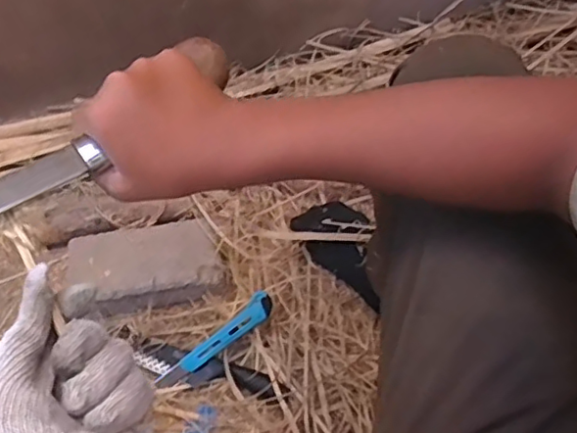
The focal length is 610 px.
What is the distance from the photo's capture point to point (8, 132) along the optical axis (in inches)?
38.39

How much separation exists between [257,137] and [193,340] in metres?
0.51

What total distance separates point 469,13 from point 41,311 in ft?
2.86

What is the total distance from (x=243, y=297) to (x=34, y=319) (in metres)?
0.50

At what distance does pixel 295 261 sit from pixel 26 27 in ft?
1.70

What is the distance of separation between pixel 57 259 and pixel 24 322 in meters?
0.58

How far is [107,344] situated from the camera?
0.38m

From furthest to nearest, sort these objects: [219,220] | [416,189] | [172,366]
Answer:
[219,220] > [172,366] > [416,189]

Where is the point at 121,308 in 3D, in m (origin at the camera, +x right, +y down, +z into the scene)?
(-0.233, 0.128, 0.850)

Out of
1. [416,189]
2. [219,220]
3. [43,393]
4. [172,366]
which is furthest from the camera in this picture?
[219,220]

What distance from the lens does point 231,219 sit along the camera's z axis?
87.6 centimetres

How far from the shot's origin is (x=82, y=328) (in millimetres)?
370

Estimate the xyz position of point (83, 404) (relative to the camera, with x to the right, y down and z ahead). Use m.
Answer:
(-0.119, 0.109, 0.354)

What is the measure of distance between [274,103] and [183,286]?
0.49 metres

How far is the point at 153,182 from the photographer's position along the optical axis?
0.41 metres

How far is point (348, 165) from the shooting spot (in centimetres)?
38.1

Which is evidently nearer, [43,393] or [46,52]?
[43,393]

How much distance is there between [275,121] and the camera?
39.2 centimetres

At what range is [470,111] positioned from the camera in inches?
13.72

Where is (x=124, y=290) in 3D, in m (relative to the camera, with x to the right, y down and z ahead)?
(-0.222, 0.100, 0.823)

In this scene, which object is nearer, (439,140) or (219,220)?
(439,140)

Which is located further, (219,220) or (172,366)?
(219,220)

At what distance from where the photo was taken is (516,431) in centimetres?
38.9
